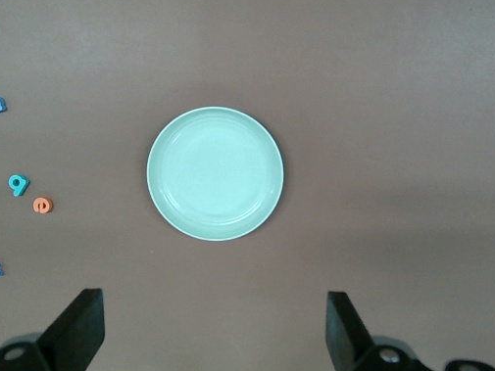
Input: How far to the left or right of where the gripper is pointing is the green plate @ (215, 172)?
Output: 2.8 centimeters to the left.
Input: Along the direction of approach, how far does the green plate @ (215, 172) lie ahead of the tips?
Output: 41.1 centimeters.
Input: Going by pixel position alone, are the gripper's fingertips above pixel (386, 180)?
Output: No.
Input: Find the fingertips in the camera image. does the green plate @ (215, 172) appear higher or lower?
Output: Higher.
